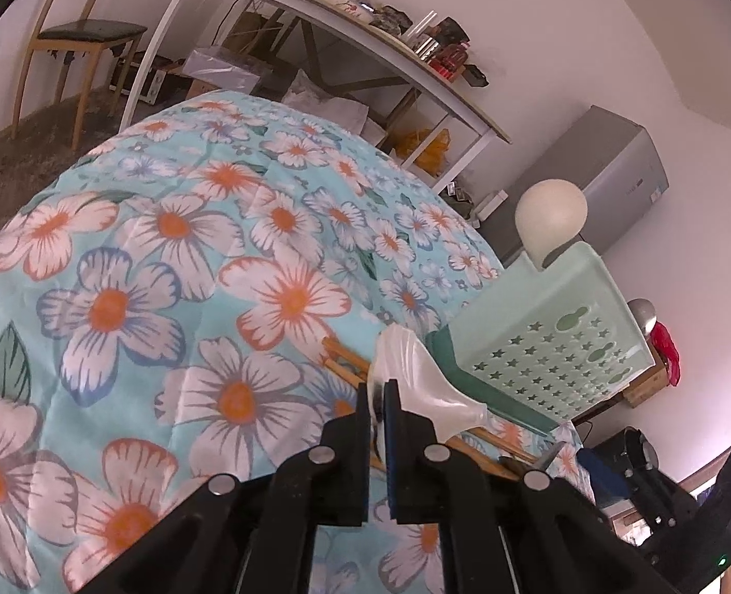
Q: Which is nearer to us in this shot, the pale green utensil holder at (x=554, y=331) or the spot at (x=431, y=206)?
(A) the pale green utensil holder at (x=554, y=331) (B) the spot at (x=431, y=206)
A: A
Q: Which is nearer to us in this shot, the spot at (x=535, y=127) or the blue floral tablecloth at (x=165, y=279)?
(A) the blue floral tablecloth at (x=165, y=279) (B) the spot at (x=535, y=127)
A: A
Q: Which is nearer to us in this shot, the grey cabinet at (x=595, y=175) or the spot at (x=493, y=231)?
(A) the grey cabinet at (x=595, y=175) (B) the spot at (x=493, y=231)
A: A
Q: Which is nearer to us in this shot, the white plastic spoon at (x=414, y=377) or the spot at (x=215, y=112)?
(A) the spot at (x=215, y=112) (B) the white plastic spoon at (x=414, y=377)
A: B
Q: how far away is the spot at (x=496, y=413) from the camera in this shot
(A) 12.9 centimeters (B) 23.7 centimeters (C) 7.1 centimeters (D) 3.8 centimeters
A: B
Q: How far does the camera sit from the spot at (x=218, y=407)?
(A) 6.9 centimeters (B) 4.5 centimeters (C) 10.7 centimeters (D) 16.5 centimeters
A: C
